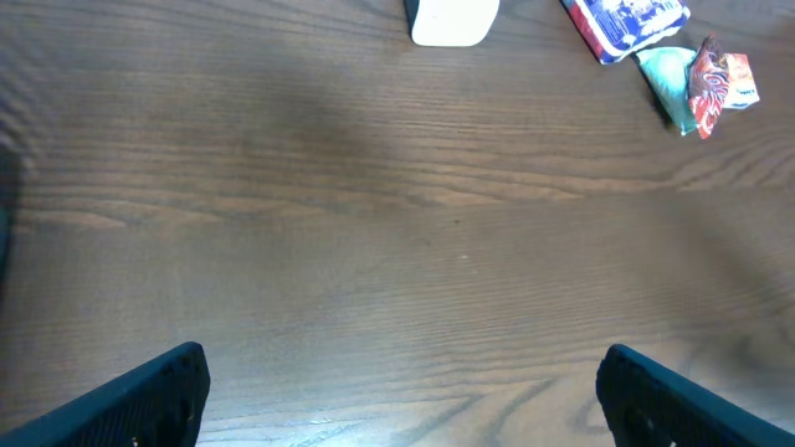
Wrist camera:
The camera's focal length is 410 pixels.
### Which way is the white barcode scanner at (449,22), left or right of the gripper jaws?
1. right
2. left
1

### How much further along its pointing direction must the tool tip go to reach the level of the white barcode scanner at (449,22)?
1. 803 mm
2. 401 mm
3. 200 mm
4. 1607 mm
2

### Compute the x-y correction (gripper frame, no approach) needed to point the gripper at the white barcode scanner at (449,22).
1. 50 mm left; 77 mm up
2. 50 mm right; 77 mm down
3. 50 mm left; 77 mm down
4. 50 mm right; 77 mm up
4

